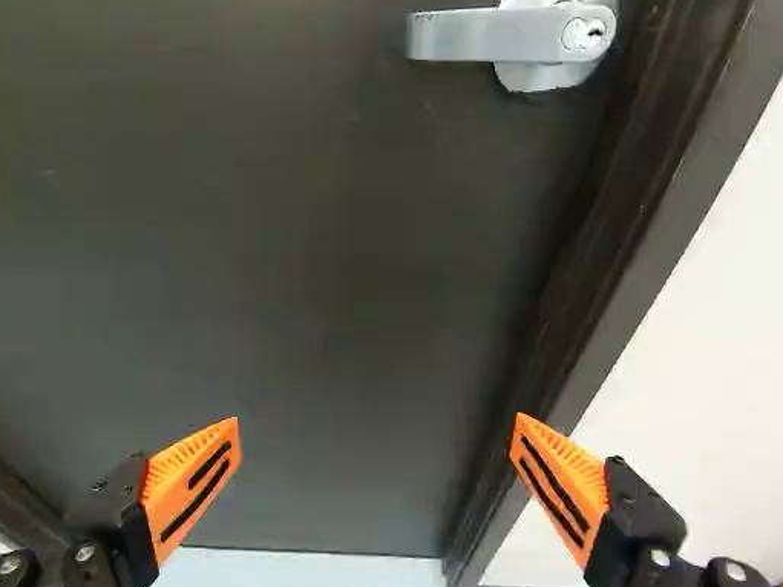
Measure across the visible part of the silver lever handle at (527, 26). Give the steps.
Actual size ~ 13.2 cm
Opposite edges: (406, 26), (616, 26)
Size in the image = 616 - 406 = 210 px
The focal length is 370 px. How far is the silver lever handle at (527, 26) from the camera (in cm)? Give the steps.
Distance = focal length * actual size / size in the image = 370 * 13.2 / 210 = 23.3 cm
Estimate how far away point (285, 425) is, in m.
0.576
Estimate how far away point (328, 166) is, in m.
0.329
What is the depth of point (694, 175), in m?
0.240
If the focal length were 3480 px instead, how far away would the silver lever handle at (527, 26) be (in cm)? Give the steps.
Distance = focal length * actual size / size in the image = 3480 * 13.2 / 210 = 218.7 cm
